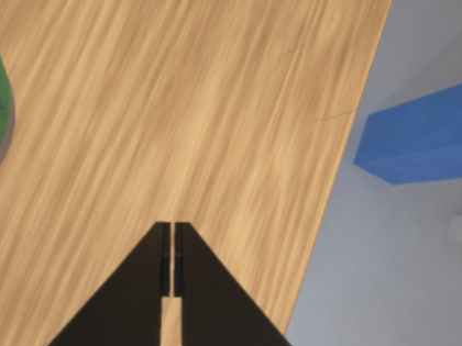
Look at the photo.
(1) What translation, sideways and vertical only, points the jaws at the point at 172,55, in cm?
Solution: The offset is 0.0 centimetres to the left and 5.3 centimetres up.
(2) Estimate the straight-line distance from the gripper tips to the point at 152,87. Measure in cm.
Solution: Roughly 5.6 centimetres.
(3) To get the point at 76,15 straight ahead of the gripper, up or down in its camera view?
Solution: I'd say up.
(4) To center the gripper on the point at 76,15, go left or right?
Solution: Left.
